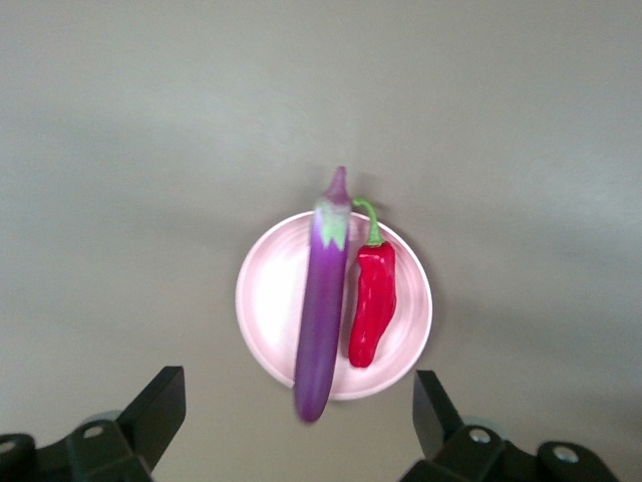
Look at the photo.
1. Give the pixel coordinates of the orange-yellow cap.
not in view
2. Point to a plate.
x=272, y=302
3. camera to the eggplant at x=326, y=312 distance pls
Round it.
36 cm
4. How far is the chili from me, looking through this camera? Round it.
37 cm
